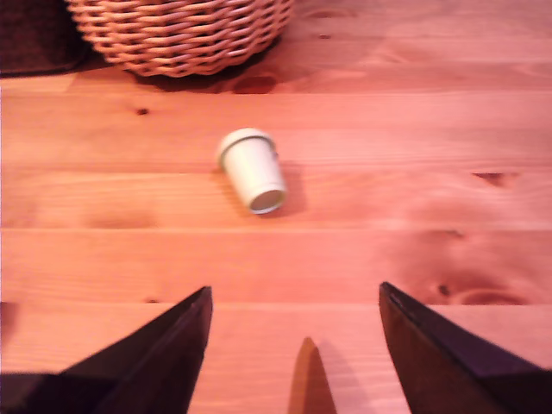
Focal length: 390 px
Prompt: So how far is the small off-white coffee capsule at (252, 170) from the point at (460, 281) in metres? Reply in plain English.
Response: The segment joining the small off-white coffee capsule at (252, 170) and the point at (460, 281) has a length of 0.121 meters.

Prompt: Estimate the camera's range to the small off-white coffee capsule at (252, 170). Give it in metres. Reply in plain English.
Response: The picture puts the small off-white coffee capsule at (252, 170) at a depth of 0.216 meters.

Prompt: Which of the point at (460, 281) or the point at (303, 39) is the shorter distance from the camera? Reply in plain English.
Response: Comparing how far the point at (460, 281) and the point at (303, 39) are from the camera, the nearer is the point at (460, 281).

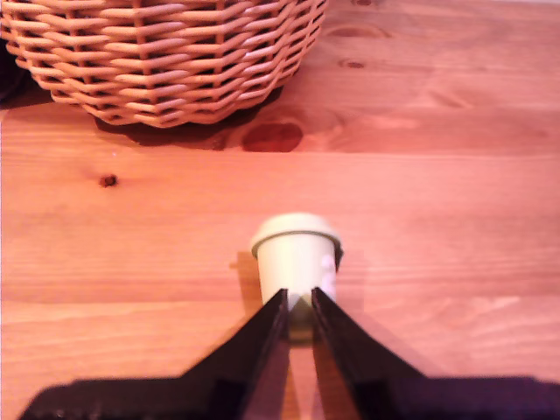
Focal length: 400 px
Prompt: So how far is the table at (437, 202) from the coffee capsule at (297, 257) in metres? Reply in plain English.
Response: The segment joining the table at (437, 202) and the coffee capsule at (297, 257) has a length of 0.104 meters.

Prompt: Estimate the camera's range to the table at (437, 202). Give it in metres. Reply in plain English.
Response: The picture puts the table at (437, 202) at a depth of 0.204 meters.

Prompt: Which of the wicker basket at (165, 56) or the coffee capsule at (297, 257) is the shorter distance from the camera? Reply in plain English.
Response: Comparing how far the wicker basket at (165, 56) and the coffee capsule at (297, 257) are from the camera, the nearer is the coffee capsule.

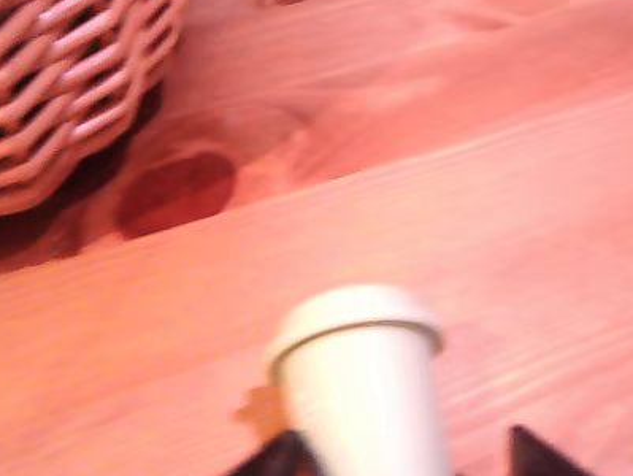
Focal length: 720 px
Prompt: So how far is the basket at (2, 48) from the point at (19, 249) in metres? Reply in plain English.
Response: The segment joining the basket at (2, 48) and the point at (19, 249) has a length of 0.061 meters.

Prompt: Estimate the camera's range to the basket at (2, 48). Give it in metres. Reply in plain English.
Response: The picture puts the basket at (2, 48) at a depth of 0.154 meters.

Prompt: Which of the point at (30, 110) or the point at (81, 194) is the shorter distance from the camera? Reply in plain English.
Response: Comparing how far the point at (30, 110) and the point at (81, 194) are from the camera, the nearer is the point at (30, 110).

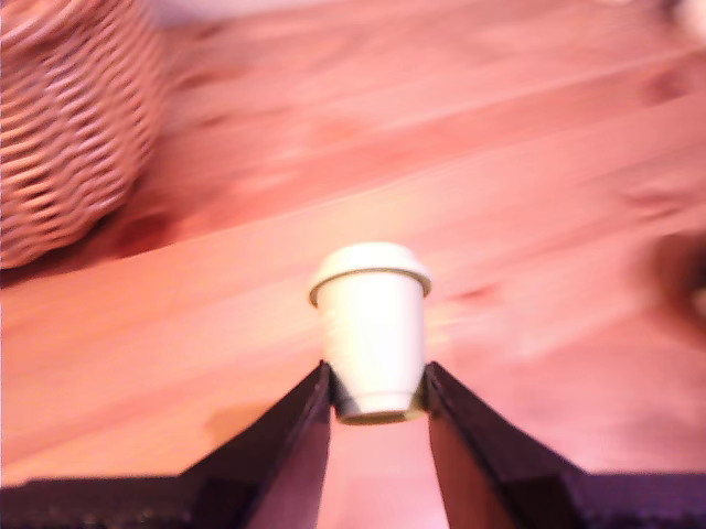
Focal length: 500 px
Prompt: So how far is the point at (571, 328) from the coffee capsule at (372, 325) in metres? Reply in plain English.
Response: The segment joining the point at (571, 328) and the coffee capsule at (372, 325) has a length of 0.186 meters.

Prompt: Estimate the camera's range to the point at (366, 114). Give it in metres. Reply in plain English.
Response: The picture puts the point at (366, 114) at a depth of 0.363 meters.

Prompt: Which of the point at (632, 151) or the point at (408, 323) is the shorter distance from the camera? Reply in plain English.
Response: Comparing how far the point at (632, 151) and the point at (408, 323) are from the camera, the nearer is the point at (408, 323).

